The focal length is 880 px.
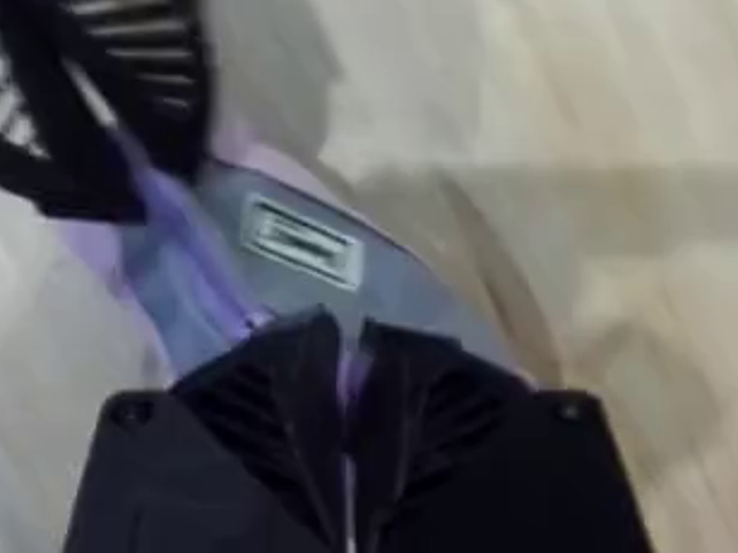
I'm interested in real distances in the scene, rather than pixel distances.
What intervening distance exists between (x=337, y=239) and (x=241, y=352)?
0.359ft

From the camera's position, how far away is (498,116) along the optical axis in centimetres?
36.8

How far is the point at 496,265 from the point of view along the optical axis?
1.229ft

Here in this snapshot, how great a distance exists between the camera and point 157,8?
206mm

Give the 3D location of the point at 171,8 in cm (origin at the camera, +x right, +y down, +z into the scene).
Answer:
(-4.7, -6.3, 20.7)

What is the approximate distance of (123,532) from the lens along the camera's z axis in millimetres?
139

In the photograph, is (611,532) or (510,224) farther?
(510,224)

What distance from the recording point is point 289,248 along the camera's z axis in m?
0.27

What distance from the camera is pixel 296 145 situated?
0.37m

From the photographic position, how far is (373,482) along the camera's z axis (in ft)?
0.52

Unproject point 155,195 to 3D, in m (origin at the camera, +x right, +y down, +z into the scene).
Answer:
(-0.058, -0.022, 0.239)

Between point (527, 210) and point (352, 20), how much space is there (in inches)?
4.25

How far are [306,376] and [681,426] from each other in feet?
0.84

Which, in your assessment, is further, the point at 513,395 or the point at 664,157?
the point at 664,157

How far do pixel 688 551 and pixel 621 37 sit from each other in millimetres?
221

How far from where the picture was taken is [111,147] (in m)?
0.23

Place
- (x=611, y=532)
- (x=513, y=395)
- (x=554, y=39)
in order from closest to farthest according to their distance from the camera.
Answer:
(x=611, y=532), (x=513, y=395), (x=554, y=39)

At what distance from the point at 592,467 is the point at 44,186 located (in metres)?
0.15

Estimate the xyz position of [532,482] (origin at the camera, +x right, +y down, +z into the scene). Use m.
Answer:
(0.028, 0.035, 0.152)

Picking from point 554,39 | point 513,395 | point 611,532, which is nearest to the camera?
point 611,532

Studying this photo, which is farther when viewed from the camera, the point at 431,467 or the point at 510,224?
the point at 510,224

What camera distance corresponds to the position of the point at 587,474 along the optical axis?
6.01 inches

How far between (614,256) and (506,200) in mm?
51
